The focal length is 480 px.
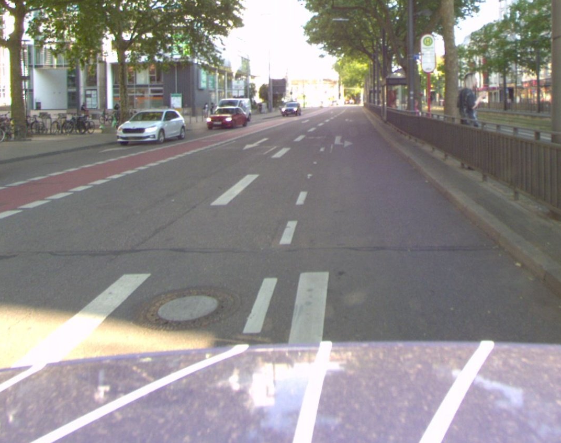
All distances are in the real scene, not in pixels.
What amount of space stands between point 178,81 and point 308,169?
168 feet

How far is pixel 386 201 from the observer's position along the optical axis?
7817 millimetres

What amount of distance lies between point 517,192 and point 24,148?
18316 mm

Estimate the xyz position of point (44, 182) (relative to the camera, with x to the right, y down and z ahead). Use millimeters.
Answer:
(-5267, -956, 11429)

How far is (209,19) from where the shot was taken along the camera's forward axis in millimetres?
30371

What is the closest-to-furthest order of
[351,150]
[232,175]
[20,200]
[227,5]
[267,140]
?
[20,200] → [232,175] → [351,150] → [267,140] → [227,5]

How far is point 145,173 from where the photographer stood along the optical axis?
12241 mm

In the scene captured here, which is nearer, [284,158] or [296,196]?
[296,196]

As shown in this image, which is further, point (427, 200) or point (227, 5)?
point (227, 5)

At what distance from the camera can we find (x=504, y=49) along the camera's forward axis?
42.0 meters

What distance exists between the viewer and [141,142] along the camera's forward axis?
64.2 feet

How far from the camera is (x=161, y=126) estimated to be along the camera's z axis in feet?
65.6

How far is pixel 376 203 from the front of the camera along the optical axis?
7717mm

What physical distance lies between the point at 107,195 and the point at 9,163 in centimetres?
719

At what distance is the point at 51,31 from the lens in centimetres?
3045

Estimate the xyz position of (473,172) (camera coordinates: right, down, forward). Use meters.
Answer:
(3.38, -0.83, 8.09)

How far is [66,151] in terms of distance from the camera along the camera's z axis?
1780cm

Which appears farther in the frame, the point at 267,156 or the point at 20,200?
the point at 267,156

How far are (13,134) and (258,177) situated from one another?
14.9 metres

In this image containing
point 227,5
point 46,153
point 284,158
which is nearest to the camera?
point 284,158

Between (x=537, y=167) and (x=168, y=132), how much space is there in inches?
690

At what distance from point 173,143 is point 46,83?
188 ft

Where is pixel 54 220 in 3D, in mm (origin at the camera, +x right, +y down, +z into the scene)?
(-3349, -76, 7715)
